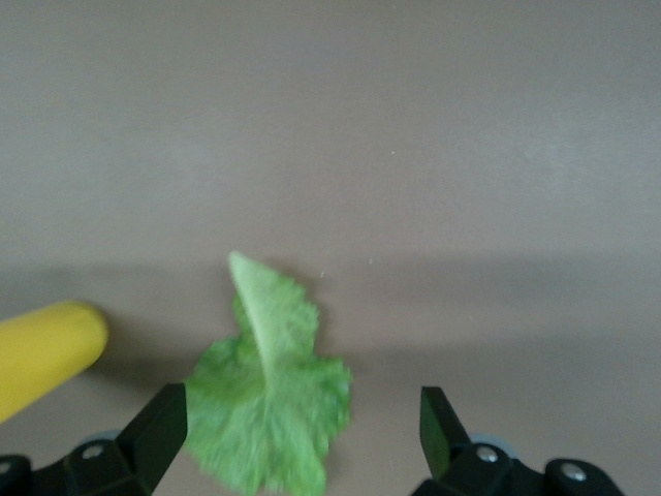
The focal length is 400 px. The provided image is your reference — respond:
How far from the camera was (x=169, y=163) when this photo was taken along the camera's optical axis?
0.259 meters

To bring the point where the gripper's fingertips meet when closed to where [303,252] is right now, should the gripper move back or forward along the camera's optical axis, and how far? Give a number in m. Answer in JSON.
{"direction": "forward", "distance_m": 0.102}

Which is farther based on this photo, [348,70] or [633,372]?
[633,372]

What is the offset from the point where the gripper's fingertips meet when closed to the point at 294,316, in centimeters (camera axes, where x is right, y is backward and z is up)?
(-1.3, -8.4, 1.8)

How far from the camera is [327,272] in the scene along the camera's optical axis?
0.267 metres

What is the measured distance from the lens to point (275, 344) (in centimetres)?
24.5

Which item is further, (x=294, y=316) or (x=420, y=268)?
(x=420, y=268)

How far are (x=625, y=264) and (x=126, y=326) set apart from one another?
342mm

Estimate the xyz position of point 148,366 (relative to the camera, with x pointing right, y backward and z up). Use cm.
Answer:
(-12.6, -27.1, -7.9)

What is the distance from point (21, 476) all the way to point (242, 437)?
180mm

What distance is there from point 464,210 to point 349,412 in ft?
0.520

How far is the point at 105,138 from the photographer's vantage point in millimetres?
257

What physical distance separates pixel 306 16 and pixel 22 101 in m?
0.190

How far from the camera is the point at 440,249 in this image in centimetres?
26.7

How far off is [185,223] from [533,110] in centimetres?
24.1

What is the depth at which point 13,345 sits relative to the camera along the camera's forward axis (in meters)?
0.198

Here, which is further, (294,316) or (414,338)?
(414,338)

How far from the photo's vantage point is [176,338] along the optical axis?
269 mm

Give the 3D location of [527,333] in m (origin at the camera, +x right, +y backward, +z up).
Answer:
(0.134, -0.274, -0.057)

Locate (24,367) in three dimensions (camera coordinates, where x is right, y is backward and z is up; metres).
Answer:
(-0.154, -0.197, -0.058)

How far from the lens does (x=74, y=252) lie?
10.35 inches

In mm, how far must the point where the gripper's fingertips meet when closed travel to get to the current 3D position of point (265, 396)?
102

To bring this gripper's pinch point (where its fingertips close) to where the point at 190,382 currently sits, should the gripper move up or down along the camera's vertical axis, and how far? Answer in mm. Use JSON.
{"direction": "down", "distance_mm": 29}

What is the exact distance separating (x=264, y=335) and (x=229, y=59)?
0.175 metres

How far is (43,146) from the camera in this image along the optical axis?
25.6 cm
